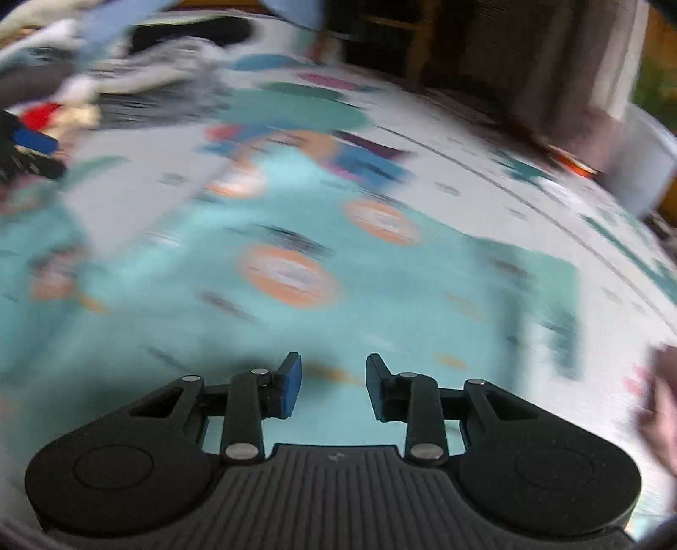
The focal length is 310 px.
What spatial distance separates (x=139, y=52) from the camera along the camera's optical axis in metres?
0.30

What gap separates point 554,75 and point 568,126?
0.29 meters

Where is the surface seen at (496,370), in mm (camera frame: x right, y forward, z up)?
(114, 199, -59)

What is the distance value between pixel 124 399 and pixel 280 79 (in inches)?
31.84

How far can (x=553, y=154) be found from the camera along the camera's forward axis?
73.4cm

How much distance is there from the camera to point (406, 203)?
330 mm

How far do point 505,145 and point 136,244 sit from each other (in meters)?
0.78

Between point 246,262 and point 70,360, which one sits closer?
point 70,360

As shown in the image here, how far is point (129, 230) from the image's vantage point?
0.760 feet

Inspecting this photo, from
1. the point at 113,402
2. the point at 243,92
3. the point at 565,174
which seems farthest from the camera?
the point at 565,174

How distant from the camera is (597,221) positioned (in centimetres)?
47.7

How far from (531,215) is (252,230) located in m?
0.39

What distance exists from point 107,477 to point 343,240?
237 mm

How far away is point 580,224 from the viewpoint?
16.88 inches

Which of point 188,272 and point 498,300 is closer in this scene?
point 188,272

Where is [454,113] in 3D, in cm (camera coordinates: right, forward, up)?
(32.8, 73.9, 48.9)

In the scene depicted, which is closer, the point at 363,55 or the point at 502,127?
the point at 502,127

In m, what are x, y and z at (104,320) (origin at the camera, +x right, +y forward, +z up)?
(-0.150, 0.162, -0.021)

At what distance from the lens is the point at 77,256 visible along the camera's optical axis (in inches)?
7.91

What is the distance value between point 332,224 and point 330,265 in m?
0.05

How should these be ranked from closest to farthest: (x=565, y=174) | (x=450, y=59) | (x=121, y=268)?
(x=121, y=268) < (x=565, y=174) < (x=450, y=59)

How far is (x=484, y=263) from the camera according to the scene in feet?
0.92

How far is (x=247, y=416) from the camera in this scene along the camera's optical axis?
70 millimetres
